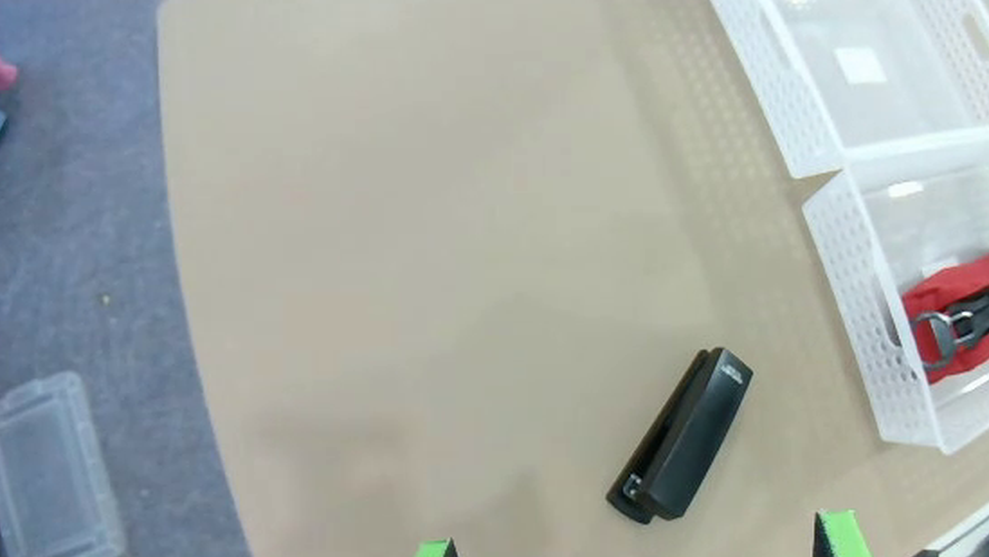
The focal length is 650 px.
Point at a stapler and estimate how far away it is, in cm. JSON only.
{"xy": [683, 437], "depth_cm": 37.7}
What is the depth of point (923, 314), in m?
0.414
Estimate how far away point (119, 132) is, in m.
1.156
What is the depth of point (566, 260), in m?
0.422
